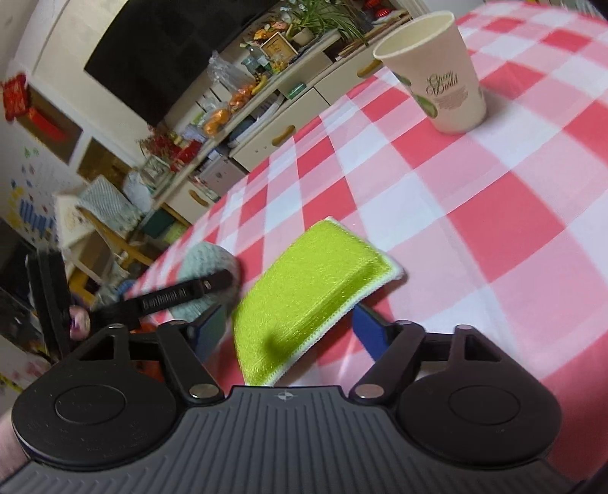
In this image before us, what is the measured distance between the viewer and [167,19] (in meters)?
1.002

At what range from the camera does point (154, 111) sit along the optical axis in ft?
4.391

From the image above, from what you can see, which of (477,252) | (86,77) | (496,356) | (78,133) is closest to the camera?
(496,356)

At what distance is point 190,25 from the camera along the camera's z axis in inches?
41.13

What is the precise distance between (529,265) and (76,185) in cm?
235.4

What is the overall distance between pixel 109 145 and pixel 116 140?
6.8 centimetres

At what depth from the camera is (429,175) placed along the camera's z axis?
17.1cm

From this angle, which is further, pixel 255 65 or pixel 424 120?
pixel 255 65

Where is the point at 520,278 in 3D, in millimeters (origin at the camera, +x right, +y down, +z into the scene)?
(103, 17, 94)

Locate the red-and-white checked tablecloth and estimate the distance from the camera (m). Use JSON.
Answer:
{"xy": [475, 198], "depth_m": 0.135}

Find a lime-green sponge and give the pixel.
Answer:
(308, 296)

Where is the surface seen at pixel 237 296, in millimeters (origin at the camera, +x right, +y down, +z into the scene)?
(-46, 50, 251)

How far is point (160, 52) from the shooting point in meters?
1.121

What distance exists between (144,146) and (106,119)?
0.344 metres

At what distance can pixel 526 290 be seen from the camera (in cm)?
8.9

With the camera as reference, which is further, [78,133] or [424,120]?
[78,133]

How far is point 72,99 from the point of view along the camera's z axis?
4.075 ft

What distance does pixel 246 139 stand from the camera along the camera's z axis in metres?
1.240

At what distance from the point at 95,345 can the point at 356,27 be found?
1364 millimetres
